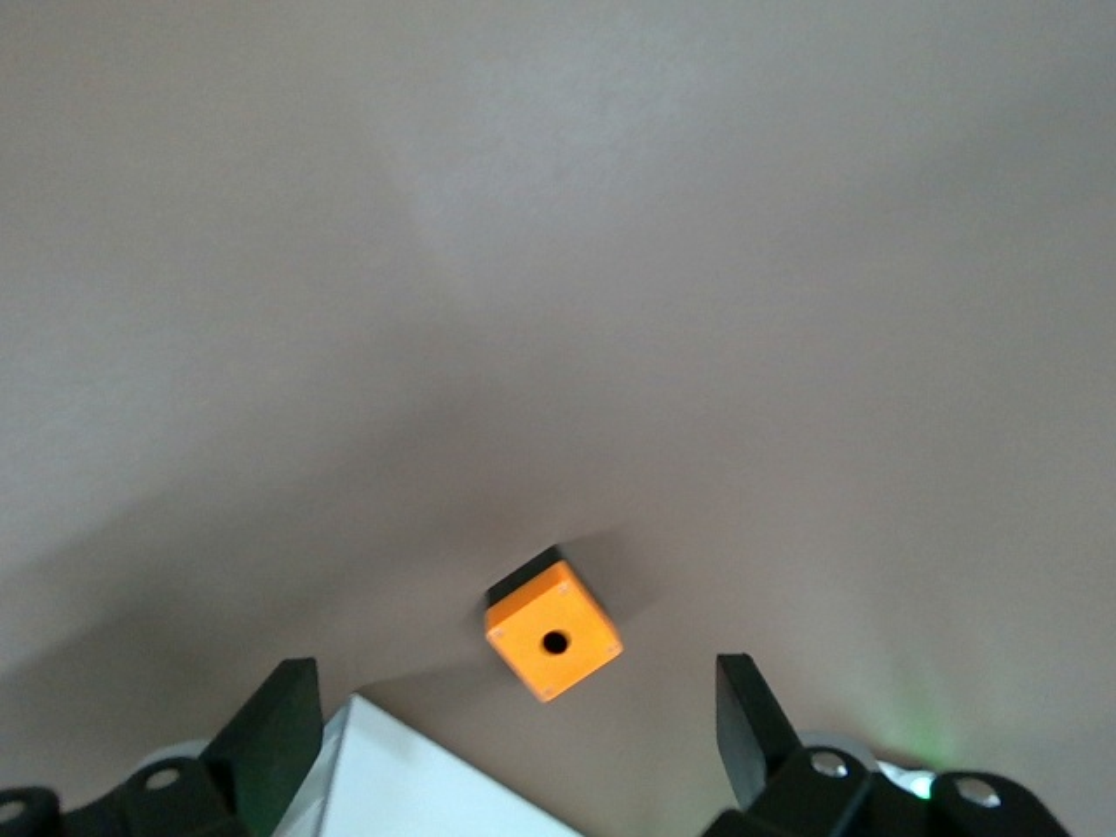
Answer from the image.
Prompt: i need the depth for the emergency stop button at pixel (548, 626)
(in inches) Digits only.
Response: 19.4

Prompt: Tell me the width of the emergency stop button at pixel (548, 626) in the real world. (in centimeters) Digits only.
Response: 7.9

